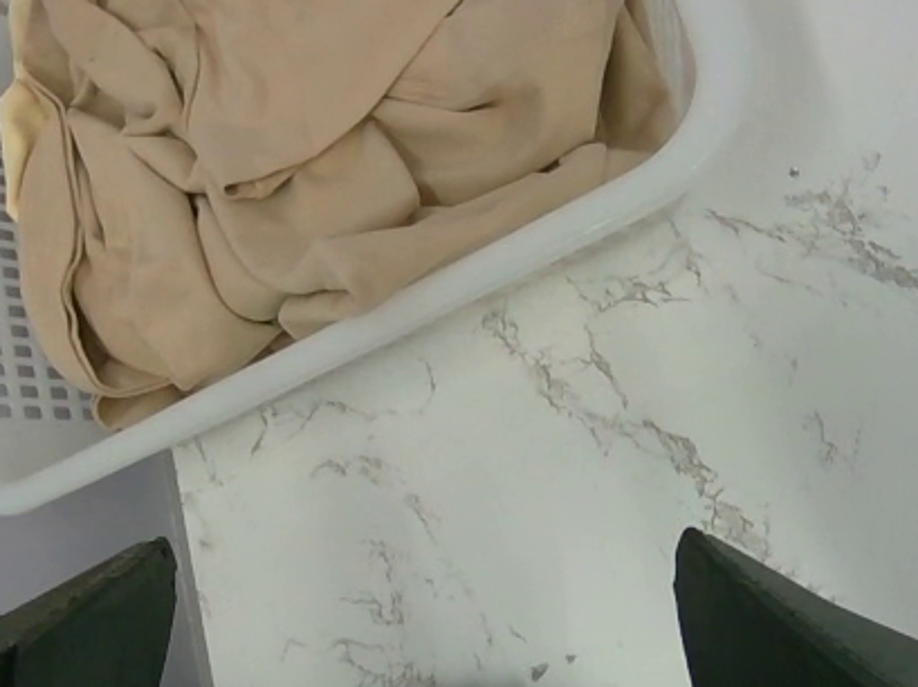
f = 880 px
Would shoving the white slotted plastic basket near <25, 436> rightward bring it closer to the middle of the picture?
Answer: yes
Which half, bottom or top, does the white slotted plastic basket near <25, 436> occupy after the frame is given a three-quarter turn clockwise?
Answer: bottom
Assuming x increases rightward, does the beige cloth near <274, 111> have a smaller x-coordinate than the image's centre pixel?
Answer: yes
